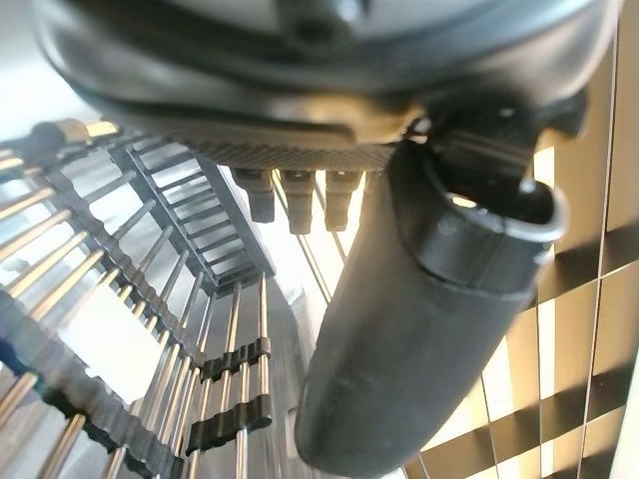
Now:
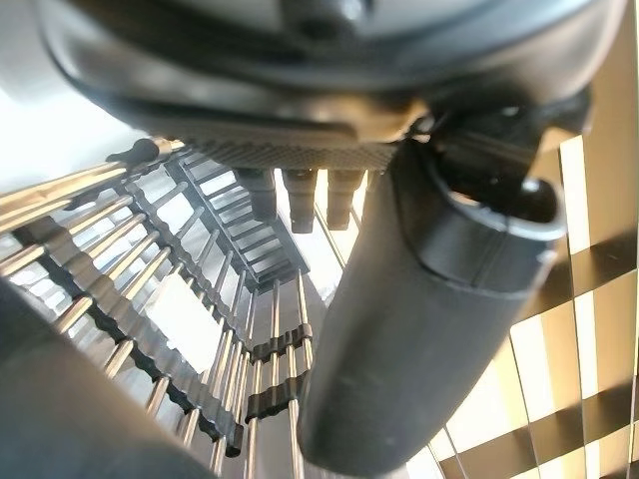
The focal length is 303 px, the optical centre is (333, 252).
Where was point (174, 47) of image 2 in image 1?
on the gripper
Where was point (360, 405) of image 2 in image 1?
on the gripper
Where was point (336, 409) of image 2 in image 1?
on the gripper
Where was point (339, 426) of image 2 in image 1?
on the gripper
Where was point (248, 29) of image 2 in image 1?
on the gripper
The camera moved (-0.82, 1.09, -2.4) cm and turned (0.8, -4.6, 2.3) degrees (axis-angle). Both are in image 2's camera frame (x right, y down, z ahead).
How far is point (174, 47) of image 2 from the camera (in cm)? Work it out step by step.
Same point in image 1: it moves with the camera, so can't triangulate
Estimated depth ≈ 4.8 cm
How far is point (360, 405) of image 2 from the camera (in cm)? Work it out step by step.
Same point in image 1: it moves with the camera, so can't triangulate
Estimated depth ≈ 6.7 cm
